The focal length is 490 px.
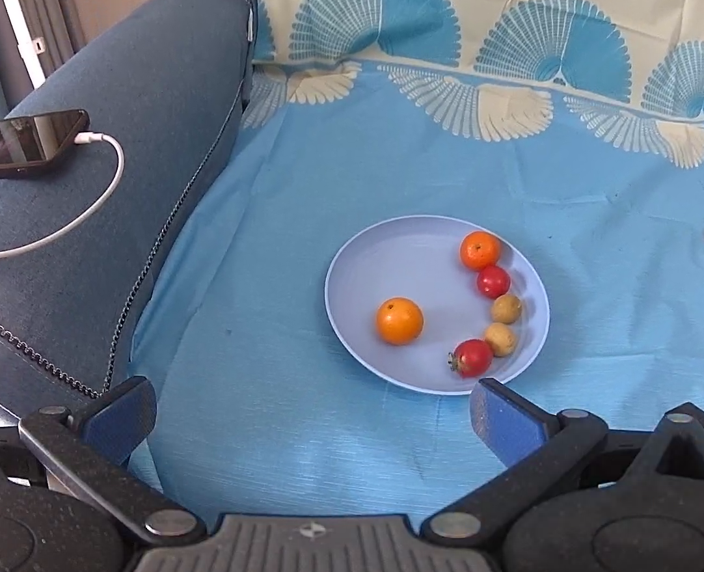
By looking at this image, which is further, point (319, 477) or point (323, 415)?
point (323, 415)

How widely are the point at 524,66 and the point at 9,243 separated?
0.694 metres

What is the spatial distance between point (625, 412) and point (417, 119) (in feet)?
1.383

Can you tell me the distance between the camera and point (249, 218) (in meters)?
0.481

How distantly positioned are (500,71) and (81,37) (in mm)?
866

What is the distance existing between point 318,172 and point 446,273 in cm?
19.2

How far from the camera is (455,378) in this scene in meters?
0.366

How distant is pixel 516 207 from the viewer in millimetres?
505

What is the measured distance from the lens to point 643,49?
0.601 metres

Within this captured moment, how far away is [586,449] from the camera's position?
8.2cm

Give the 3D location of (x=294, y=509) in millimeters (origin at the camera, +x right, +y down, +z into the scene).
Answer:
(-37, 152, 301)

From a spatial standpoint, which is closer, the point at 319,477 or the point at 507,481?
the point at 507,481

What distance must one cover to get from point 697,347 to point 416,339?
0.286 metres

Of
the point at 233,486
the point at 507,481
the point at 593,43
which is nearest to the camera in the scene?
the point at 507,481

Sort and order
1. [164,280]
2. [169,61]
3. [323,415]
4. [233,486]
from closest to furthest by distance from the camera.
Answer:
[233,486]
[323,415]
[164,280]
[169,61]

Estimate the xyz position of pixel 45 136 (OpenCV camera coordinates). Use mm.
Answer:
(-230, -111, 300)

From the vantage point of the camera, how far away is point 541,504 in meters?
0.065

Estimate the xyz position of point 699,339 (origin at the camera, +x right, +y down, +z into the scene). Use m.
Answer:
(0.344, 0.056, 0.387)

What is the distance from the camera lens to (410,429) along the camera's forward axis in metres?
0.341

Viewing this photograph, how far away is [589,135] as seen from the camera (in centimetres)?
60.2

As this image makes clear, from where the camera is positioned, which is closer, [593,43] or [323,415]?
[323,415]

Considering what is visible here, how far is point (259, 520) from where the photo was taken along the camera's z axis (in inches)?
2.44

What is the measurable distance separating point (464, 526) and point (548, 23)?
0.741 m
